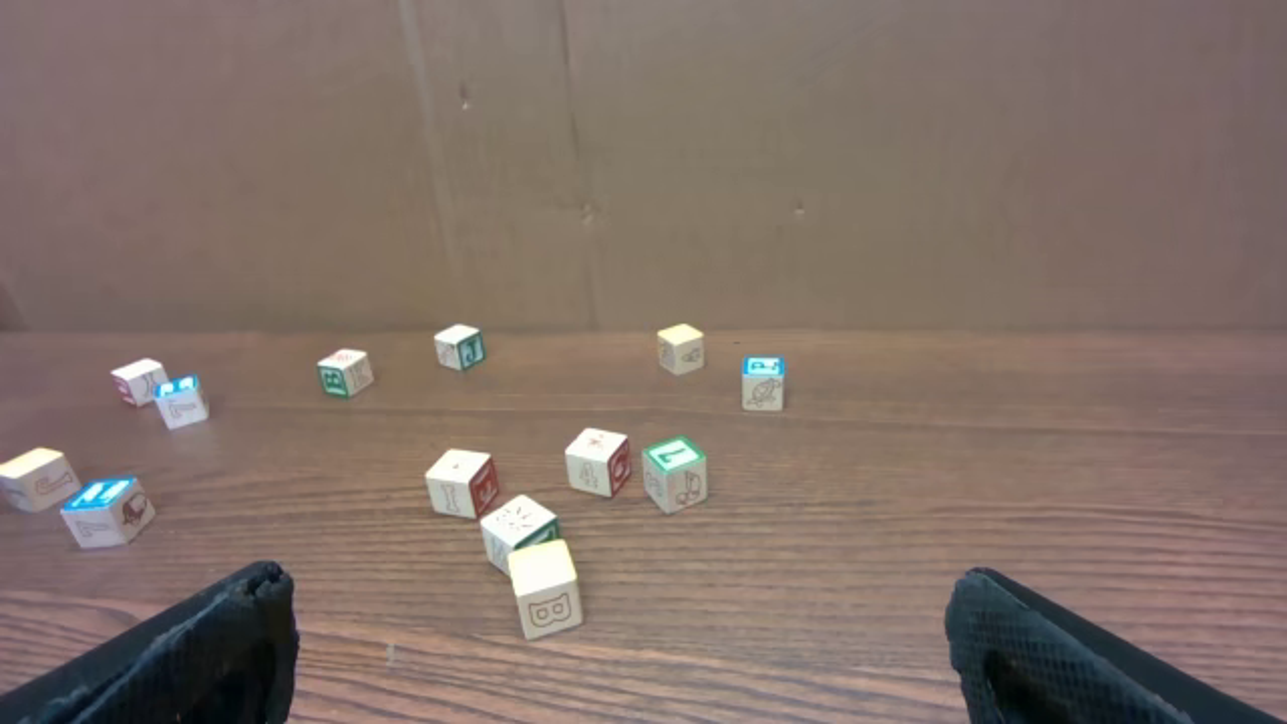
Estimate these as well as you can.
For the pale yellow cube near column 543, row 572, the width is 3 centimetres.
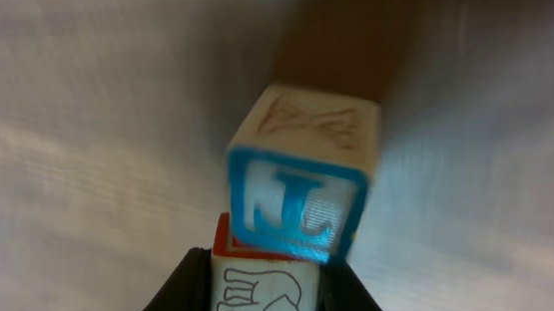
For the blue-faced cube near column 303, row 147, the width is 3 centimetres.
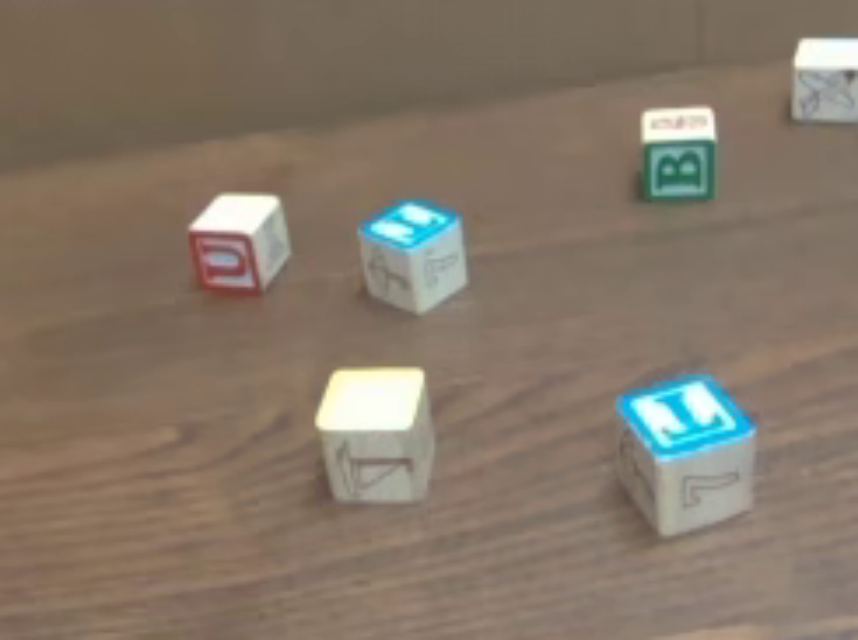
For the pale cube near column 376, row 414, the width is 3 centimetres.
